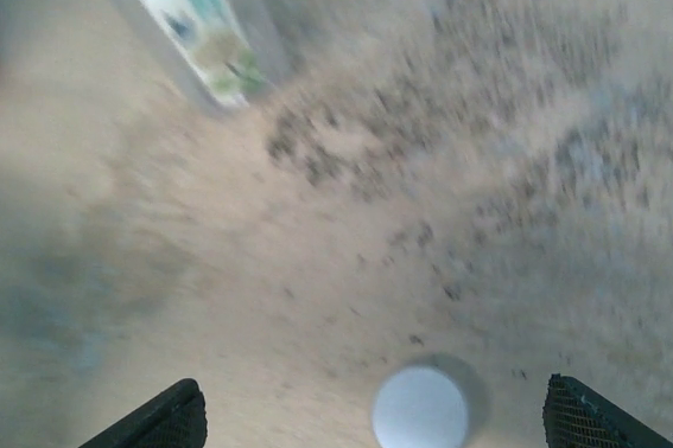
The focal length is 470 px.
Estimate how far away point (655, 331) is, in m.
0.186
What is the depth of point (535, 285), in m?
0.200
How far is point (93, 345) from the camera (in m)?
0.220
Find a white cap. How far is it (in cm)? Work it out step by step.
Pixel: (421, 416)
Opposite edges: (379, 390), (465, 445)
Size in the image = √((465 - 379)² + (445 - 390)²) = 102 px
Actual size ≈ 3.8 cm
Depth = focal length · actual size / size in the image = 470 · 3.8 / 102 = 17.5 cm
